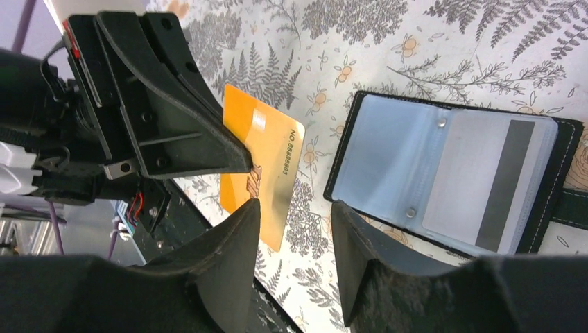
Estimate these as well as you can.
1. If the whitish-grey credit card @ <498, 143> were packed so it is in the same image column as the orange-yellow card @ <270, 133>, would that mean pushing it right?
[A] no [B] yes
A
2. If a wiper moved rightward across the whole photo, which would it pass later, the orange-yellow card @ <270, 133> or the whitish-grey credit card @ <498, 143>?
[A] the whitish-grey credit card [B] the orange-yellow card
A
